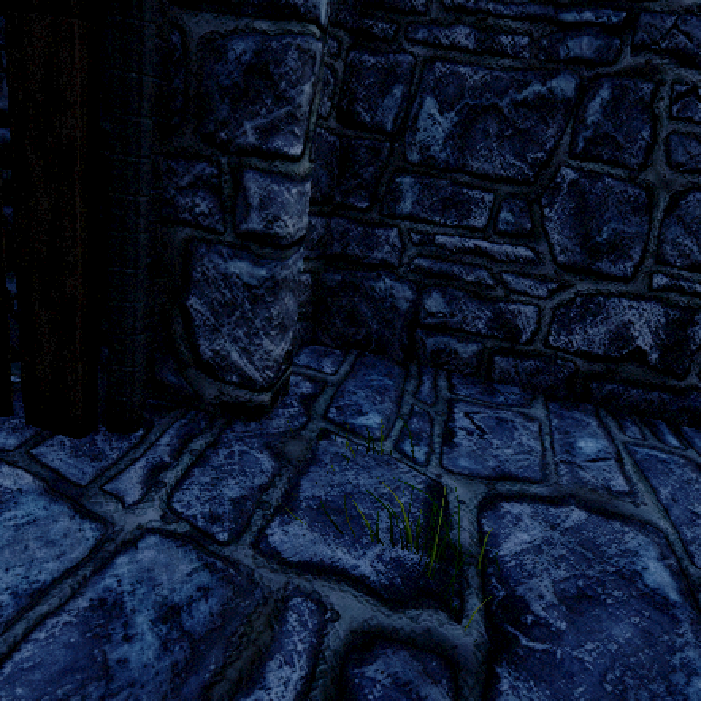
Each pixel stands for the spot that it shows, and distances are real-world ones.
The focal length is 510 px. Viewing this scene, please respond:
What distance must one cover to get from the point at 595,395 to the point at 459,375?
1.09 meters

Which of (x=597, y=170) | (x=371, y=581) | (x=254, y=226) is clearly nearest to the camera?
(x=371, y=581)

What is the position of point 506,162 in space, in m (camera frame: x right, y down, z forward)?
(1.19, -1.44, 3.80)

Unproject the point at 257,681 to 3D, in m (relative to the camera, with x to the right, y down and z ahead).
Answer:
(-0.31, 1.08, 1.75)

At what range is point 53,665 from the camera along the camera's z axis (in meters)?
1.68

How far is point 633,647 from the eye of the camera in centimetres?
214

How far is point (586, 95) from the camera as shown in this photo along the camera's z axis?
11.6 ft

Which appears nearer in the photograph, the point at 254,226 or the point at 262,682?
the point at 262,682

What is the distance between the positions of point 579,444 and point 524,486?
824 millimetres

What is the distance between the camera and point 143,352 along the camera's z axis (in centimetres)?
276

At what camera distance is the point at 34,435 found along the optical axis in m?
2.72

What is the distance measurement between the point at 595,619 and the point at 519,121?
318 centimetres

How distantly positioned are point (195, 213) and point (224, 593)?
1.91 m

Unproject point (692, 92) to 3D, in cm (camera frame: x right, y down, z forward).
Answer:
(233, -177, 341)

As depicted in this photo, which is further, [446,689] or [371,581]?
[371,581]

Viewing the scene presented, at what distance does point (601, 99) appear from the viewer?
139 inches

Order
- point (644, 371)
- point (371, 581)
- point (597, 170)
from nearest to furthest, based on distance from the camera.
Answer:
point (371, 581) < point (597, 170) < point (644, 371)

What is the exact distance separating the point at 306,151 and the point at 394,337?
2076 millimetres

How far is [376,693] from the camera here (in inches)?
70.3

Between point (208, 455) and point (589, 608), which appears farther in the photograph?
point (208, 455)

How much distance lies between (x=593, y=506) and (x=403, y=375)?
5.63 ft

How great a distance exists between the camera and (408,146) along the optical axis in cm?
391

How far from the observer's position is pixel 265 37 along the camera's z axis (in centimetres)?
239
